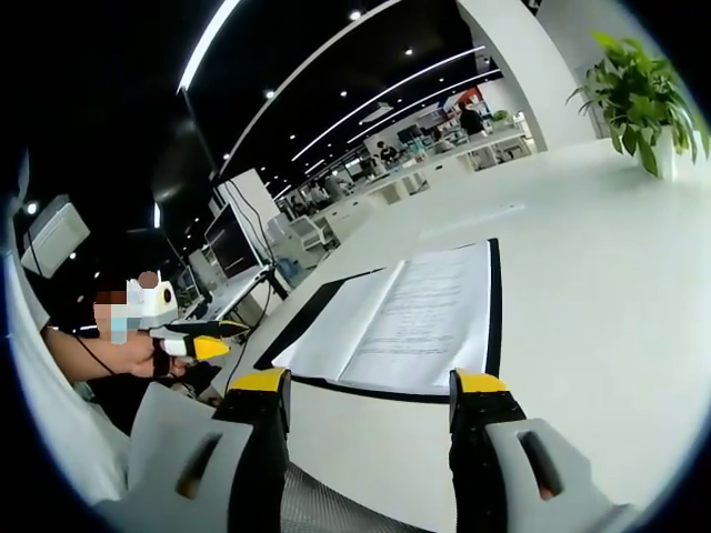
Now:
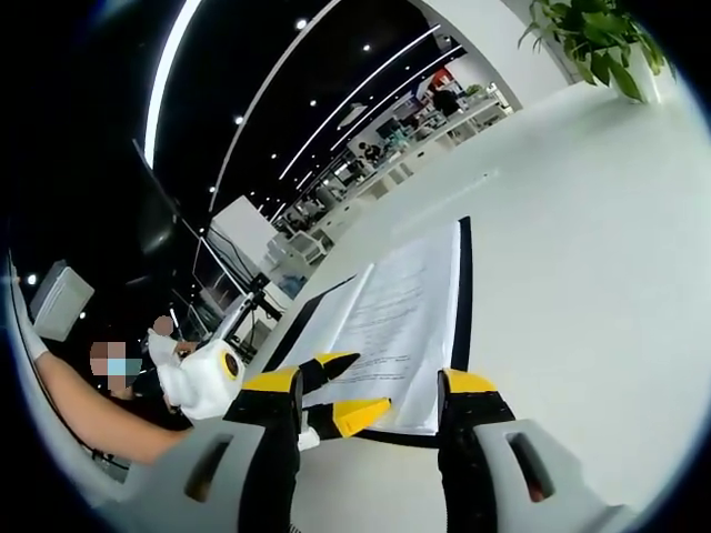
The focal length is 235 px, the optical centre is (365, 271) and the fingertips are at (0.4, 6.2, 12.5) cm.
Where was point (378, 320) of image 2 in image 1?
[416, 306]
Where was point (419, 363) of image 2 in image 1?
[461, 343]
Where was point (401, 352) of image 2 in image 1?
[442, 333]
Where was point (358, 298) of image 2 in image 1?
[392, 286]
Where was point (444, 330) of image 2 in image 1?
[483, 325]
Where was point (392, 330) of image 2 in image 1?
[432, 316]
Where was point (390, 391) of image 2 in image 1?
[431, 362]
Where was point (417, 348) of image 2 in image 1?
[458, 332]
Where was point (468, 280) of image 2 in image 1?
[497, 292]
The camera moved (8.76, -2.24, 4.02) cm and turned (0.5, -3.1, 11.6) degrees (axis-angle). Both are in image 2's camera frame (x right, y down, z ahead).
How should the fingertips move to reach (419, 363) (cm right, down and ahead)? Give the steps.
Match in image 1: (461, 343)
Lens distortion: too large to triangulate
Depth by eye ≈ 18.4 cm
Right of the camera ≈ 4.5 cm
Down from the camera ≈ 7.8 cm
From the fingertips = (right, down, depth) - fingertips = (4.5, 7.8, 18.4) - (0.4, 6.2, 12.5) = (4.1, 1.6, 5.9) cm
Between the fingers? no
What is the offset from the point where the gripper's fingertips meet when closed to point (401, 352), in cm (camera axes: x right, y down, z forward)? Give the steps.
Match in image 1: (442, 333)
Lens distortion: too large to triangulate
Depth by eye ≈ 21.2 cm
Right of the camera ≈ 3.4 cm
Down from the camera ≈ 7.7 cm
From the fingertips = (right, down, depth) - fingertips = (3.4, 7.7, 21.2) - (0.4, 6.2, 12.5) = (3.0, 1.5, 8.7) cm
Between the fingers? no
